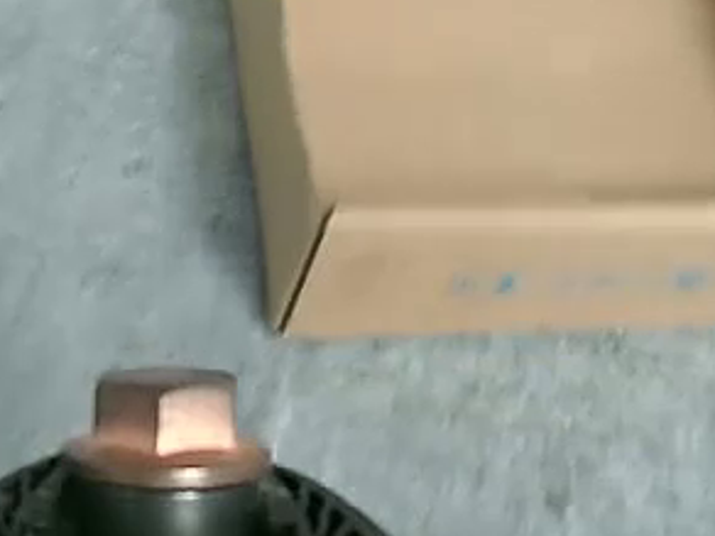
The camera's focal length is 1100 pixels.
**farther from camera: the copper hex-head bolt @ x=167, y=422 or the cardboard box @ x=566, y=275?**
The cardboard box is farther.

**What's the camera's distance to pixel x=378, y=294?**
Approximately 24.6 cm.

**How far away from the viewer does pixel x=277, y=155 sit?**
Around 25.2 cm.

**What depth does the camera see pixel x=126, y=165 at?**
Estimated at 27.6 cm.

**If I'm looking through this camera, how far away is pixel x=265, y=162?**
About 26.4 cm from the camera.

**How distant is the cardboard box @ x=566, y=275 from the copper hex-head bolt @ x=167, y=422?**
Approximately 16.0 cm.

